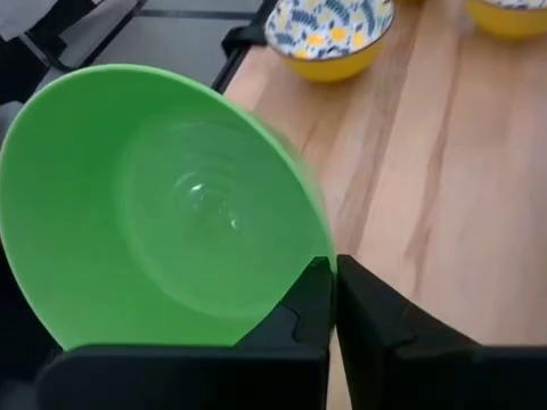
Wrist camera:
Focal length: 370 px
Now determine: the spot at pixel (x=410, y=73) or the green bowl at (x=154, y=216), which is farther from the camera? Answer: The spot at pixel (x=410, y=73), by depth.
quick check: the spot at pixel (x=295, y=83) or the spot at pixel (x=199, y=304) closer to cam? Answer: Closer: the spot at pixel (x=199, y=304)
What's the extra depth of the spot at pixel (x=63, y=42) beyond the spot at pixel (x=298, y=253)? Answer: 211.6 centimetres behind.
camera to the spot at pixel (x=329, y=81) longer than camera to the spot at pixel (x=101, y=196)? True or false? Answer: true
